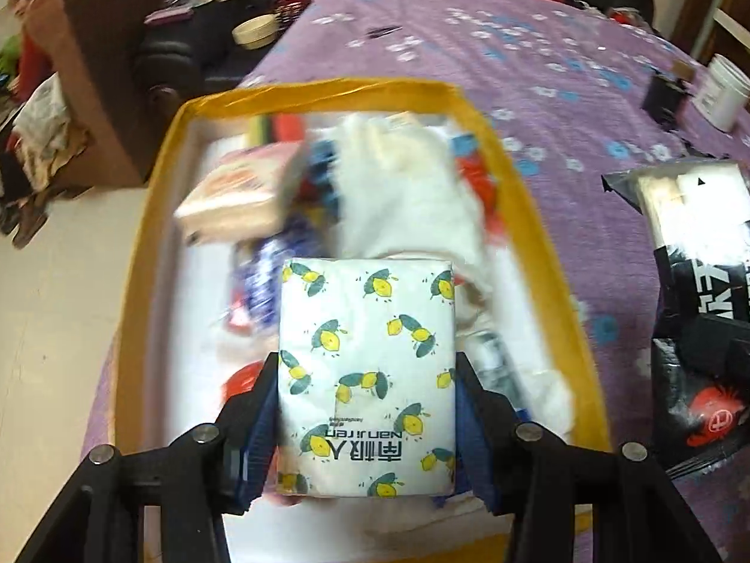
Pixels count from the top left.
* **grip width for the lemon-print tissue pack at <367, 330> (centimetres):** 5
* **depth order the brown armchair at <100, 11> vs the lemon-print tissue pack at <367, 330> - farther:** brown armchair
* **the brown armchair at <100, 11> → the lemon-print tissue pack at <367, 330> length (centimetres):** 132
